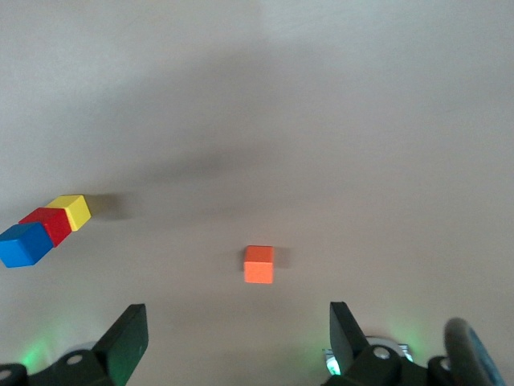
How wide is the orange-red cube at 259,256 where the fingers would close on it?
52 mm
Range to the small matte bright yellow cube at 74,204?
554 mm
Depth to the orange-red cube at 259,256, please.
574 mm
Tell me the distance from the viewpoint to the small matte crimson red cube at 52,219.
507 mm
